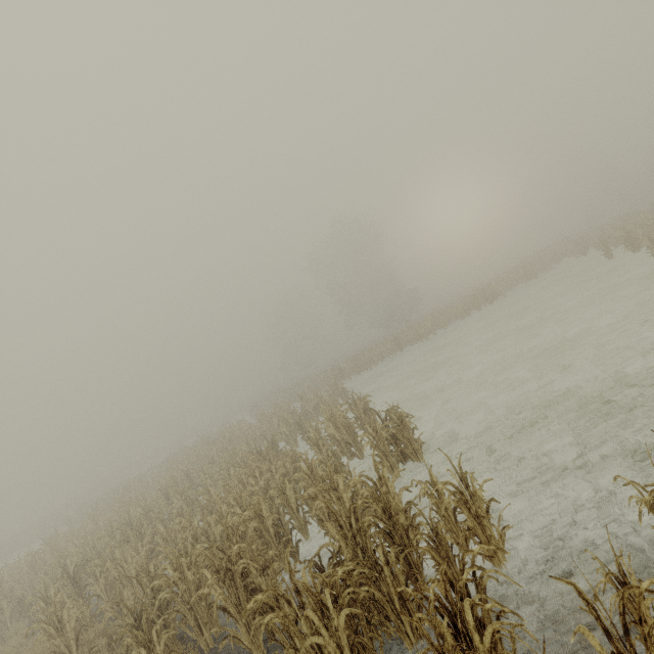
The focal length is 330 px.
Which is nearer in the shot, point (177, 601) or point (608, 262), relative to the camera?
point (177, 601)

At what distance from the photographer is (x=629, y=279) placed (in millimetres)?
16234

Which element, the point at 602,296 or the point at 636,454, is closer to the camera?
the point at 636,454

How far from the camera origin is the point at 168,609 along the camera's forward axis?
22.2 feet

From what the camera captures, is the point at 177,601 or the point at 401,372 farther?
the point at 401,372

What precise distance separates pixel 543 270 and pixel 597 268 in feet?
32.3

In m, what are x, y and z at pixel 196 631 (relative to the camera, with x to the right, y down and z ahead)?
(-2.49, 5.80, 6.24)

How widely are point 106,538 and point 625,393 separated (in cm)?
1768

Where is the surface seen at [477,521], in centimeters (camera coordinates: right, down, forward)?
(224, 290, 486)

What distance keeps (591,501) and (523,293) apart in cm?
2601

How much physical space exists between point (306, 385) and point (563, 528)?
1193 inches

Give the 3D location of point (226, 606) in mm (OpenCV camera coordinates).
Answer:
(-1686, 4681, 5477)

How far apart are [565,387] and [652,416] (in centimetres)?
288

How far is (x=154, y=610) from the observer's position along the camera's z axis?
6012 millimetres

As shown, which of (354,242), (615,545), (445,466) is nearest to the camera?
(615,545)

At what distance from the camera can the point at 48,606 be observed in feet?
28.2

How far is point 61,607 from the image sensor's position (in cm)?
899

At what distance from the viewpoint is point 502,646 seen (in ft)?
10.7

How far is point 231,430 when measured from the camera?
83.9ft

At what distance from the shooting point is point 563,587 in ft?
13.8

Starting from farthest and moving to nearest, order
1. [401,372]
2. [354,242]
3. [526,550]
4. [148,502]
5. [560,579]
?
[354,242] > [401,372] > [148,502] > [526,550] > [560,579]

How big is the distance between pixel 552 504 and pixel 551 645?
2414mm
